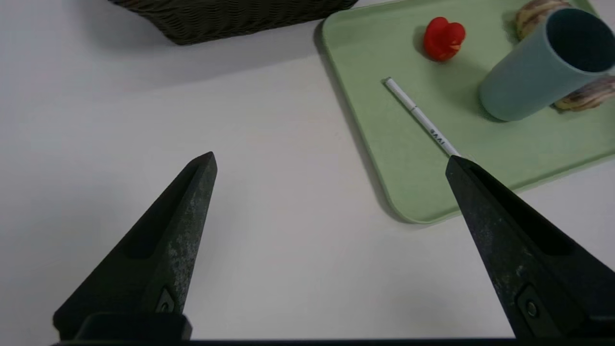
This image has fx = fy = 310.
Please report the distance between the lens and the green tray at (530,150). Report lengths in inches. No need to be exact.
14 inches

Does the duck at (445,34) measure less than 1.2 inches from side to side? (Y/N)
N

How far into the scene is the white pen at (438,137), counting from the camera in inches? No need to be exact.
13 inches

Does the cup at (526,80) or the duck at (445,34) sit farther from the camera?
The duck

